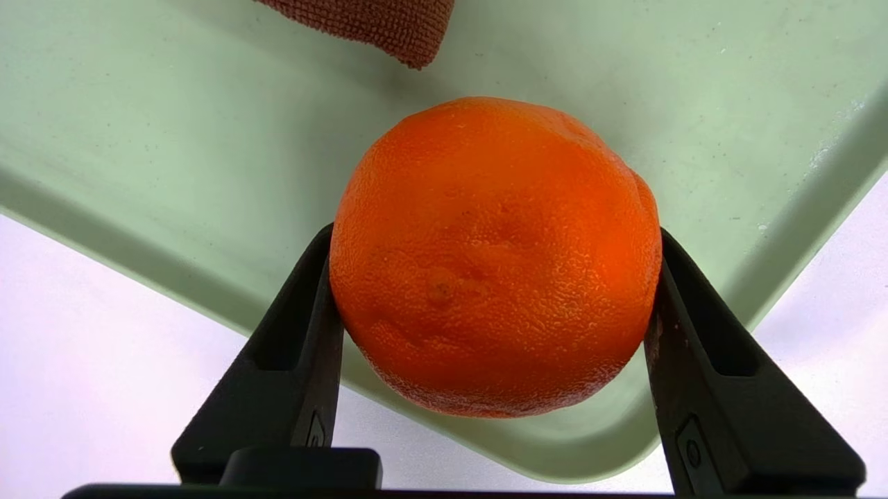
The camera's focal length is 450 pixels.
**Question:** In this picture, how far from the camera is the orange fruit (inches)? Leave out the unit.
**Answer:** 3.0

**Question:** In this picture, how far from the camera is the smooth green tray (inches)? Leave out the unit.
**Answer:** 5.5

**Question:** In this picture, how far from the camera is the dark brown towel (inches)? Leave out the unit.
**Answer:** 3.7

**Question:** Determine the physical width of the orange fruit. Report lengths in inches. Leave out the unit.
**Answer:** 2.5

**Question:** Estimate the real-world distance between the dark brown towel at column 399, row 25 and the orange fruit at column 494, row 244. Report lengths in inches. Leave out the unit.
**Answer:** 2.1

